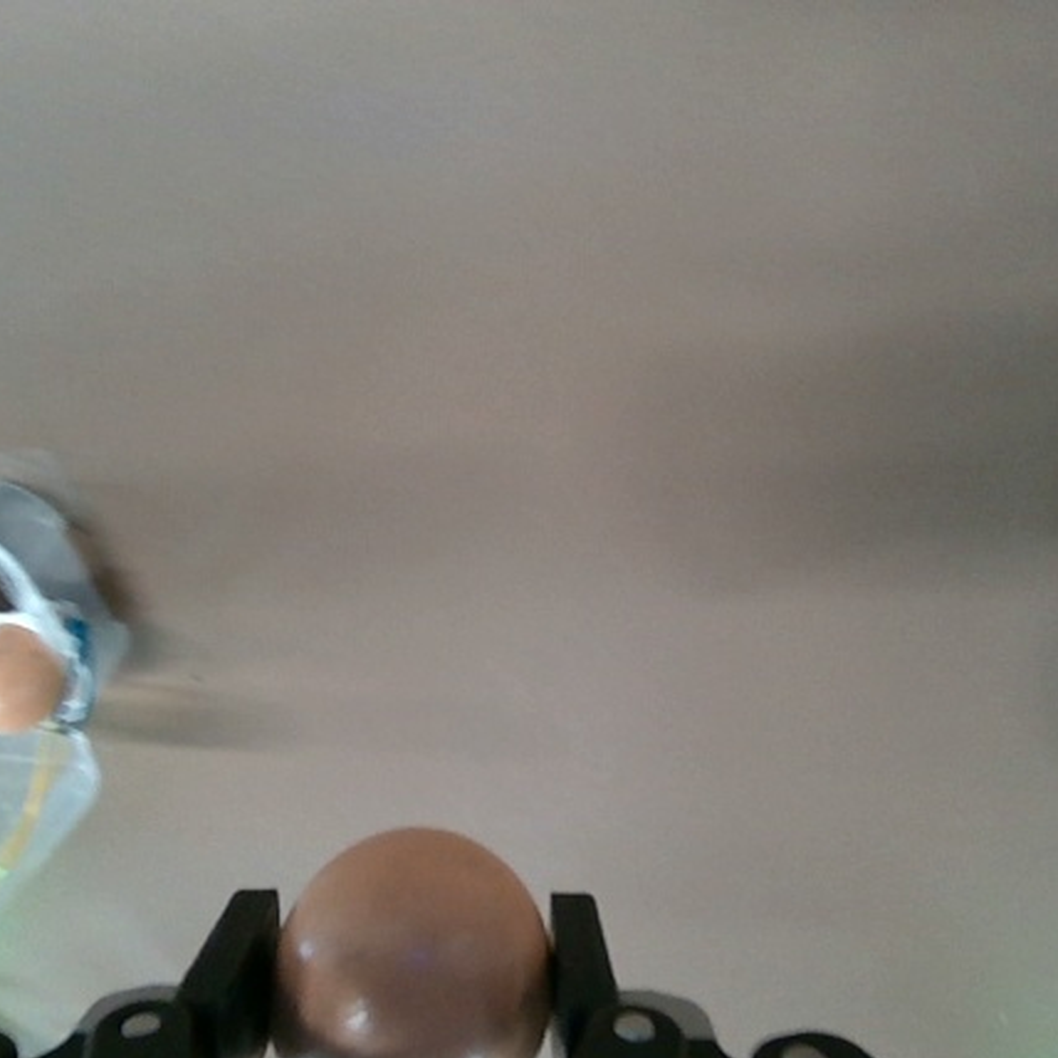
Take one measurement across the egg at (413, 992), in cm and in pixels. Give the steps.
Real size ≈ 3.6 cm
Edges: (278, 992), (550, 992)
Size in the image = 550 - 278 = 272 px
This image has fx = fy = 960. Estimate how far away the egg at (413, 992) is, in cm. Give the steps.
Depth = focal length · real size / size in the image = 960 · 3.6 / 272 = 12.7 cm
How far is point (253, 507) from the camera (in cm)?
34.2
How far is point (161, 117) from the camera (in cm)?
25.7
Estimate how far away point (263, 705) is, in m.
0.42
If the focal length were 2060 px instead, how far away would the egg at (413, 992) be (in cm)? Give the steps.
Depth = focal length · real size / size in the image = 2060 · 3.6 / 272 = 27.3 cm
